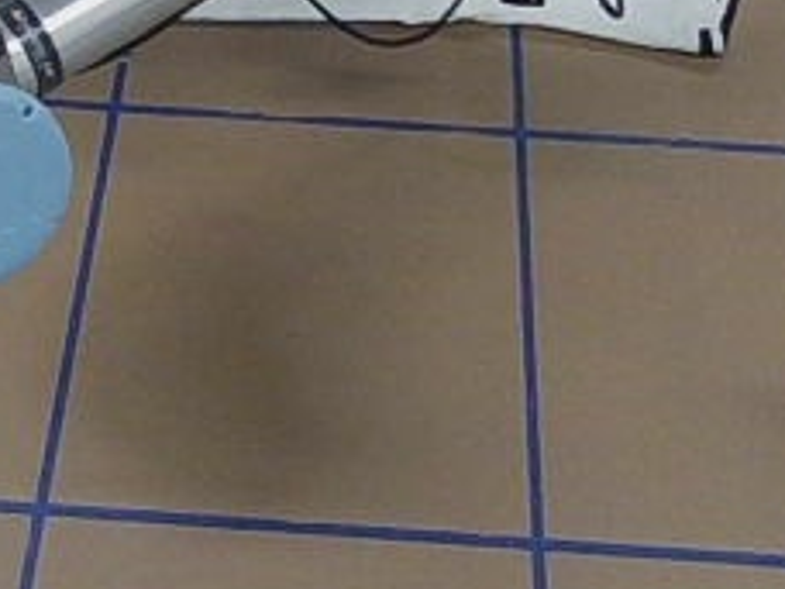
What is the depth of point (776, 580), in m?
0.994
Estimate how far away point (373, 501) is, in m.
1.028
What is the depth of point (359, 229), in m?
1.176
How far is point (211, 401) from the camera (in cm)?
107.9
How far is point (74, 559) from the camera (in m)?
1.001
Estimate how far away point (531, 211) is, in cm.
118.9
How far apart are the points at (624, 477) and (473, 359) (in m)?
0.156
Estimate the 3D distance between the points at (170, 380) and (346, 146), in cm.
29.2
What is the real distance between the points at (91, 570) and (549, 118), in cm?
60.4
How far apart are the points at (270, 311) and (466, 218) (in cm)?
20.7
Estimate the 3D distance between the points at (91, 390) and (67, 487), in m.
0.087
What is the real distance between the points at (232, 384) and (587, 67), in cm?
49.6
